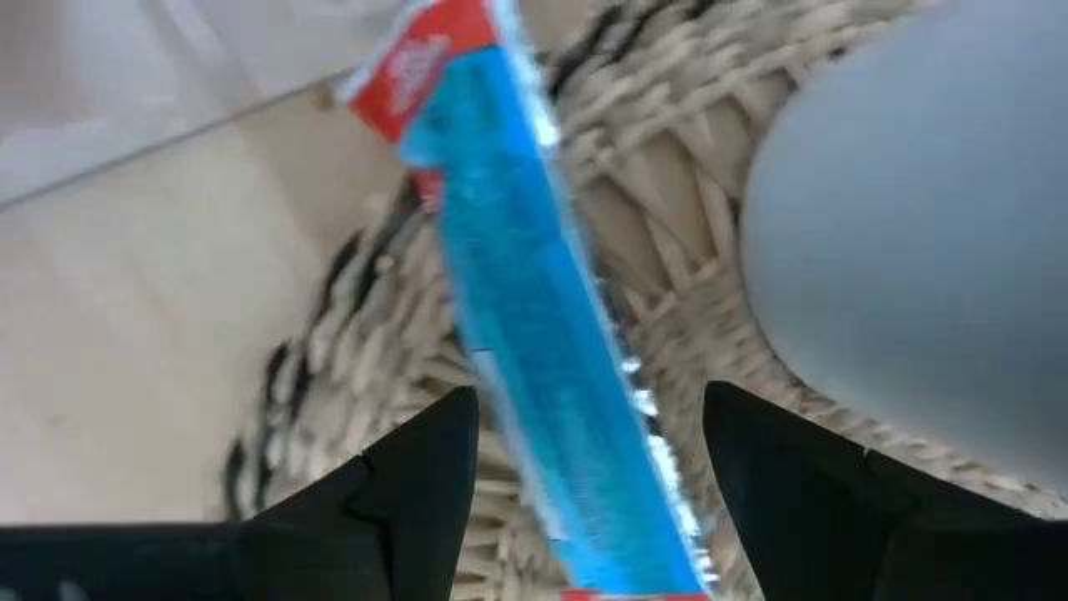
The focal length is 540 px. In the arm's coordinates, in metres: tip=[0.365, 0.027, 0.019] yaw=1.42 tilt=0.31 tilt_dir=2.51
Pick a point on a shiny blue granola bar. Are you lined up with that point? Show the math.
Shiny blue granola bar: pixel (534, 334)
Where the gripper would land: (588, 400)
Gap right in the image: about -0.012 m
Gap up in the image: about 0.015 m
Image right, in the arm's axes = (cos(yaw), sin(yaw)) = (cos(1.42), sin(1.42)) = (0.150, 0.989)
Image up, in the arm's axes = (-sin(yaw), cos(yaw)) = (-0.989, 0.150)
Move = gap right * image right + gap up * image up = -0.012 * (0.150, 0.989) + 0.015 * (-0.989, 0.150) = (-0.017, -0.010) m
New position = tip + move = (0.365, 0.027) + (-0.017, -0.010) = (0.348, 0.017) m
Distance to move = sqrt((-0.017)^2 + (-0.010)^2) = 0.01972 m
Lined up (within 0.02 m)? 0.01972 < 0.02, so yes
